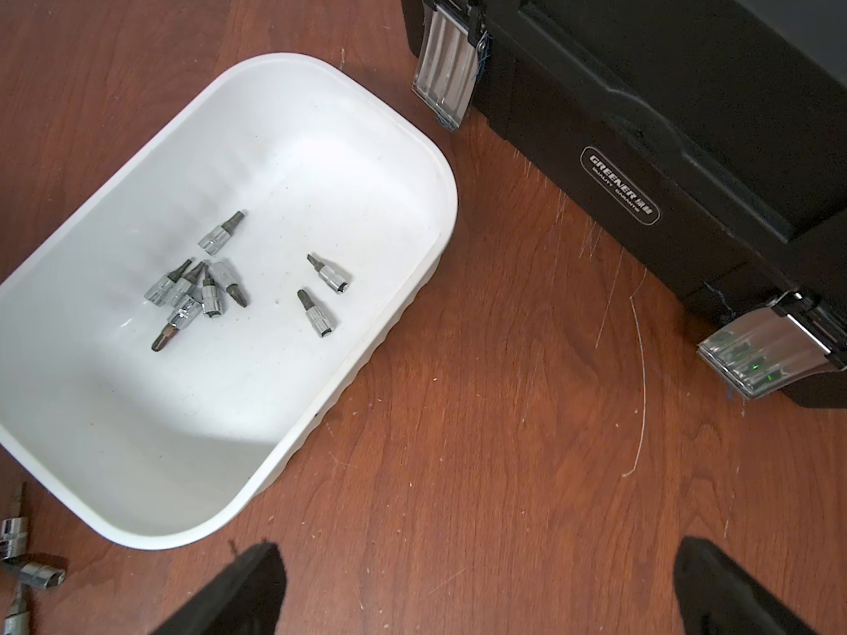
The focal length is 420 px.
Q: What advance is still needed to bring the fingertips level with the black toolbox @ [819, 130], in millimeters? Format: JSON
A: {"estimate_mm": 106}
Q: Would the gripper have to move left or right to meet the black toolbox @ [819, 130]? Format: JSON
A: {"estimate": "right"}
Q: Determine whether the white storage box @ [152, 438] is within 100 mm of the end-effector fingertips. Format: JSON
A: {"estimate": false}
